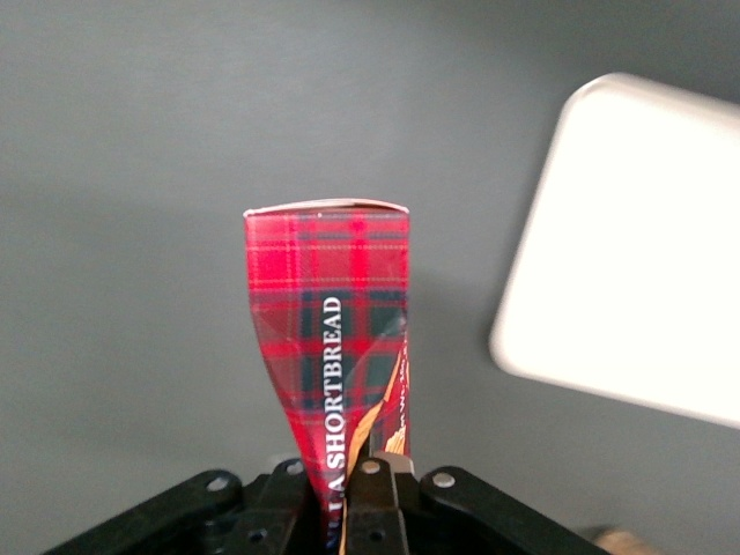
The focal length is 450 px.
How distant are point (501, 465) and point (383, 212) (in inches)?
16.44

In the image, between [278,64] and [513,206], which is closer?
[278,64]

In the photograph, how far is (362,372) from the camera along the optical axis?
4.32 inches

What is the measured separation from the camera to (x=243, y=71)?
0.37 m

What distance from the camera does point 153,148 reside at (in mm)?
382

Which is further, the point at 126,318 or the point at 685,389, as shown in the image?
the point at 685,389

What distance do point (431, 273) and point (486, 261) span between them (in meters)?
0.05

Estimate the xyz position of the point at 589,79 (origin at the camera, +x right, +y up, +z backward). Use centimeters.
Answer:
(18.5, 17.6, -38.2)

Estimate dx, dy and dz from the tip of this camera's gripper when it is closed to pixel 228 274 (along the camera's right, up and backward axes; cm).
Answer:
(-11.9, 6.0, -24.1)

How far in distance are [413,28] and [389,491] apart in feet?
1.23

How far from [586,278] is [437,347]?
15.3 centimetres

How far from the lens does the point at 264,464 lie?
443 mm

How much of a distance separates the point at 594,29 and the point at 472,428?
0.37 m

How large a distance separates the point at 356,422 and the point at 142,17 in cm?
40.0

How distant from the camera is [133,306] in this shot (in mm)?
408

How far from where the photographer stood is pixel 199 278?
15.92 inches

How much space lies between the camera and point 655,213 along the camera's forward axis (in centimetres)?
40.4

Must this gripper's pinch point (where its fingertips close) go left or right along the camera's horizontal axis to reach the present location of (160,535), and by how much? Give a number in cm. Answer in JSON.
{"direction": "left", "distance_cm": 3.2}

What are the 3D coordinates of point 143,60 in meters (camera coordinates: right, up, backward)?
(-0.190, 0.184, -0.368)

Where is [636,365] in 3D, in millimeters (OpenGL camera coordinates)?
(257, -80, -435)

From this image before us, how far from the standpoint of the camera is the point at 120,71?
36.9cm

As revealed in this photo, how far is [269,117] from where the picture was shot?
0.38 metres

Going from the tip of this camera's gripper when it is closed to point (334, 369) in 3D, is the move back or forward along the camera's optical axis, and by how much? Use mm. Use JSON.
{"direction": "back", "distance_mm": 56}

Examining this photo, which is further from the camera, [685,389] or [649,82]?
[685,389]

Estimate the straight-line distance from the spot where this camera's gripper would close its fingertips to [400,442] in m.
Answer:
0.02
